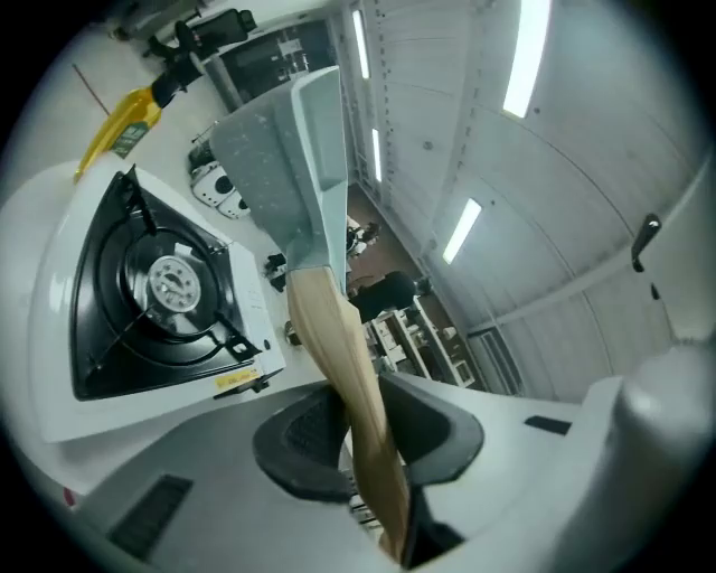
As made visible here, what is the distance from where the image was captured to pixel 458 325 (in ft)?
10.284

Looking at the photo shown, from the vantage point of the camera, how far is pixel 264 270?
1929 millimetres

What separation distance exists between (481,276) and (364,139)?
4.043 meters

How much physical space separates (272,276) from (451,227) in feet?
9.566

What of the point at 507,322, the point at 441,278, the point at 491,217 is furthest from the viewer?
the point at 441,278

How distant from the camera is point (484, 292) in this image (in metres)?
2.460

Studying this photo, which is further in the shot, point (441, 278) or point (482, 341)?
point (441, 278)

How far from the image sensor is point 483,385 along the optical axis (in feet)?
8.503

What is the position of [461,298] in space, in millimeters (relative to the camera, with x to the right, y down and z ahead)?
(2109, 199, 3210)

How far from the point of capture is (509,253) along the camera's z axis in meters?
1.699

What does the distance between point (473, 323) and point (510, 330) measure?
982mm

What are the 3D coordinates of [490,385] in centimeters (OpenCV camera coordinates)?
(249.3, 185.3, 249.5)

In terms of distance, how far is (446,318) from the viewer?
3.267m

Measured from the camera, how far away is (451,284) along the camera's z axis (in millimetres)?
3407

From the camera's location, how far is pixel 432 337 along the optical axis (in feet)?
8.764

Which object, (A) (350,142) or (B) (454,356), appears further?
(A) (350,142)

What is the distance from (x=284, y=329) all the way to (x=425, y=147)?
10.911ft
